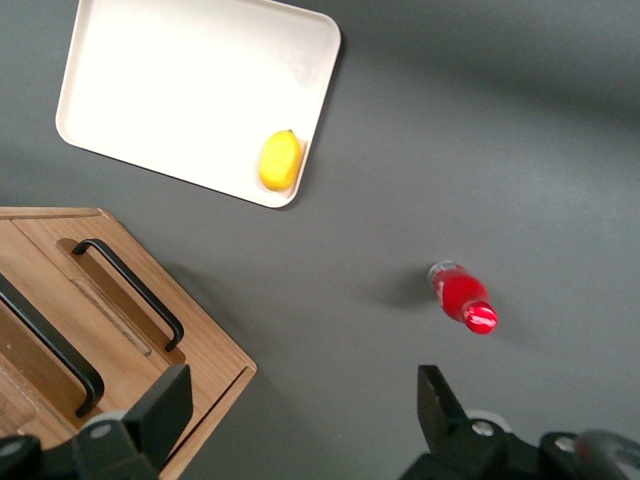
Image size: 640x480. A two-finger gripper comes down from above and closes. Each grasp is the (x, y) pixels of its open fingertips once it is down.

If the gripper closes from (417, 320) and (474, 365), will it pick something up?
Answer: No

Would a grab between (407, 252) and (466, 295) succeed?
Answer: No

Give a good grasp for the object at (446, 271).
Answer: [[447, 321], [492, 294]]

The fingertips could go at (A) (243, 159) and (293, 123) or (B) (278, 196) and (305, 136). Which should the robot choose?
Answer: B

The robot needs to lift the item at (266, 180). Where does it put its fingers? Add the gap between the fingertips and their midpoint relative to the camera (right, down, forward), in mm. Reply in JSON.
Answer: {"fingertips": [[259, 155], [308, 167]], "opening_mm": 71, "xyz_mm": [-57, -108, 532]}

